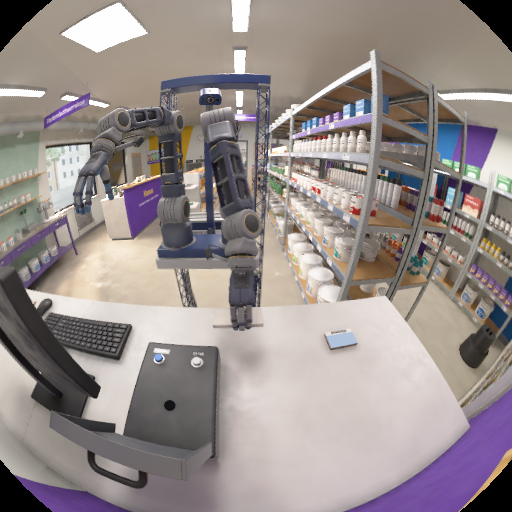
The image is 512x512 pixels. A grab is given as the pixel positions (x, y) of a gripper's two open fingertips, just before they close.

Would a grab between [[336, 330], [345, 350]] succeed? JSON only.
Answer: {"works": true}

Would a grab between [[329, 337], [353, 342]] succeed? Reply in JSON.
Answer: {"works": false, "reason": "too_narrow"}

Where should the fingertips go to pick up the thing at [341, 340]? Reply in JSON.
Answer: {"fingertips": [[337, 329], [347, 351]]}

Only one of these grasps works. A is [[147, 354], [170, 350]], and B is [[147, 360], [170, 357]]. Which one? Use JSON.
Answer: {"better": "B", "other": "misses"}

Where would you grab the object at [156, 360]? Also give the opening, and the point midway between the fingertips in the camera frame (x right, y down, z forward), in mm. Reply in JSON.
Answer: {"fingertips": [[150, 362], [167, 356]], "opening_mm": 44, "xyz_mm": [-216, 231, 362]}

